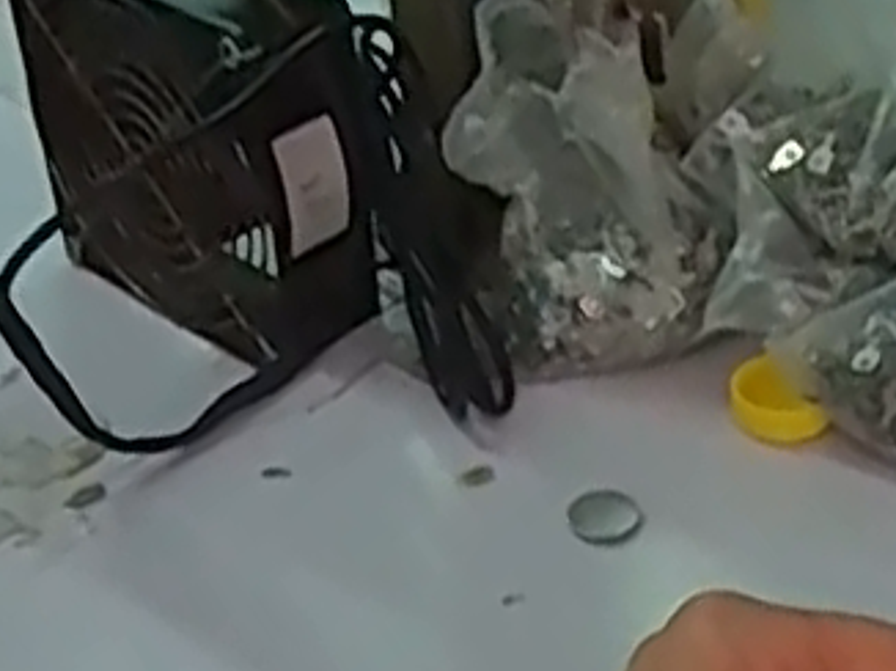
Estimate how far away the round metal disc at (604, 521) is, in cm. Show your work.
Endpoints: (567, 518), (643, 519)
Real size ~ 2.1 cm
Size in pixels = sqrt((643 - 567)**2 + (519 - 518)**2) = 76 px
Focal length ~ 1630 px
Distance = focal length * real size / size in pixels = 1630 * 2.1 / 76 = 45.0 cm
